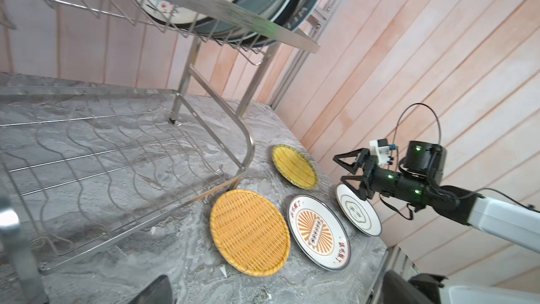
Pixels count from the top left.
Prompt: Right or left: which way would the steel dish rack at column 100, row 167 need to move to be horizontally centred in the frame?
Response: right

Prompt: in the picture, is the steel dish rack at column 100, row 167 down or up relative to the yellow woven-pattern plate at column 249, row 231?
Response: up

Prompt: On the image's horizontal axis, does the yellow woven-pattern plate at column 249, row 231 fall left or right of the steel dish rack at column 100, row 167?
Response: right

